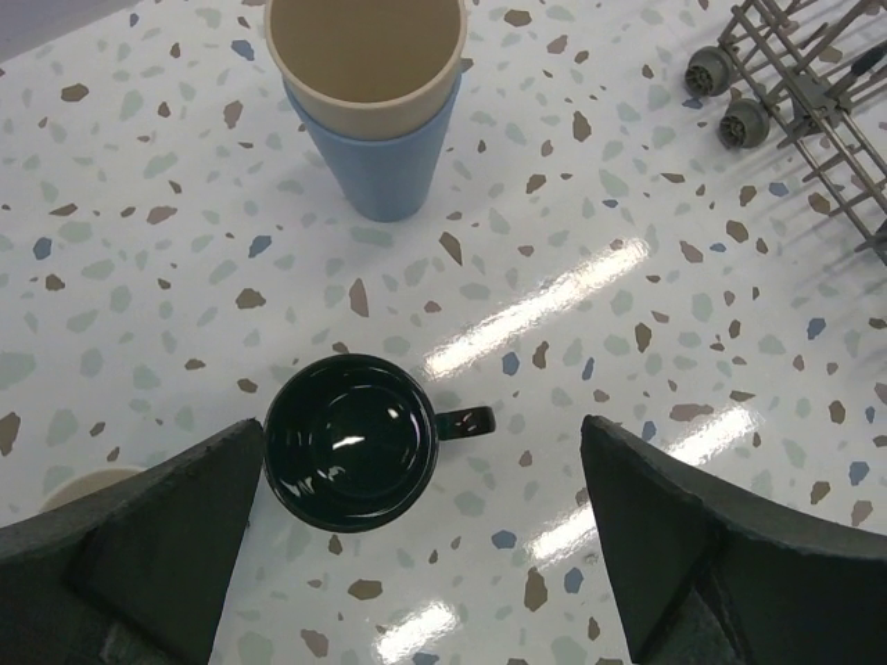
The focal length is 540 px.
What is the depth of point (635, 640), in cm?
10.9
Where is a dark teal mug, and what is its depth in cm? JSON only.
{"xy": [355, 432], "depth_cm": 34.5}
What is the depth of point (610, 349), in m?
0.374
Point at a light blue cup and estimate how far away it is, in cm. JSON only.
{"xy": [383, 176], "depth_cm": 29.3}
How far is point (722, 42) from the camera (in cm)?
37.1
